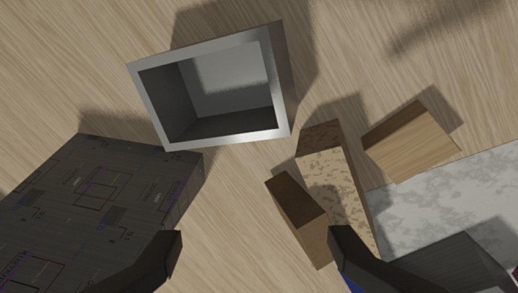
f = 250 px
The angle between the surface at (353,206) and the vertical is 90°.
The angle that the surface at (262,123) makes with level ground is 90°.
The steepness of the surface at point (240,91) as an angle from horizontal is 0°.
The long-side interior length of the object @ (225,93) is 8.5 cm.
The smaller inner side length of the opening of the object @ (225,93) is 5.5 cm.
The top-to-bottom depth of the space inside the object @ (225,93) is 5.0 cm.
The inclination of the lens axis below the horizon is 58°.
